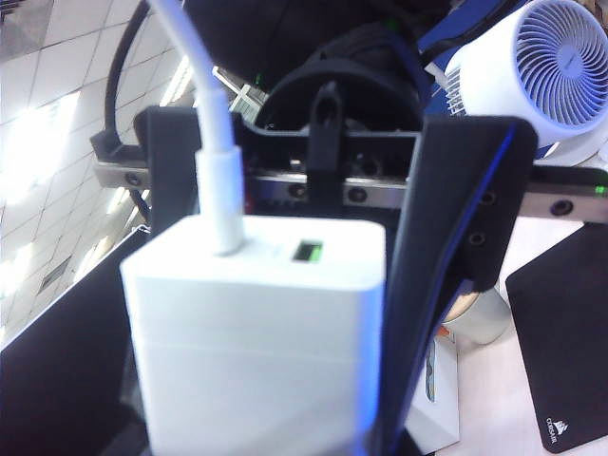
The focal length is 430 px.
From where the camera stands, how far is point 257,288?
0.221 feet

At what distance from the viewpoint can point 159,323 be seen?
0.235ft

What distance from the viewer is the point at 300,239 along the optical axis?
80 mm

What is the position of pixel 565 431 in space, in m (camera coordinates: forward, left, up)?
(0.456, -0.268, -0.214)

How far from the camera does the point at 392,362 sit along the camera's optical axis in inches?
3.46

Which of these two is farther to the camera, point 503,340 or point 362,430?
point 503,340

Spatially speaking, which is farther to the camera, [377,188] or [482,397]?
[482,397]

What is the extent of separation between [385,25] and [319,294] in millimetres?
162

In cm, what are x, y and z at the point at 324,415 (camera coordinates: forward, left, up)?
(7.5, -0.2, -3.2)

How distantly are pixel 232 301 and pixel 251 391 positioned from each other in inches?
0.71

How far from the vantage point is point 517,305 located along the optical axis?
64.9cm

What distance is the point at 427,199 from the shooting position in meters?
0.099

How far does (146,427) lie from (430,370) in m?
0.597

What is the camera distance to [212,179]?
0.249 ft

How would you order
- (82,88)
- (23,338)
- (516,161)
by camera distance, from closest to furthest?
(516,161), (23,338), (82,88)

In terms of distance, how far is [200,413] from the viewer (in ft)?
0.256

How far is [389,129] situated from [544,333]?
0.534 meters
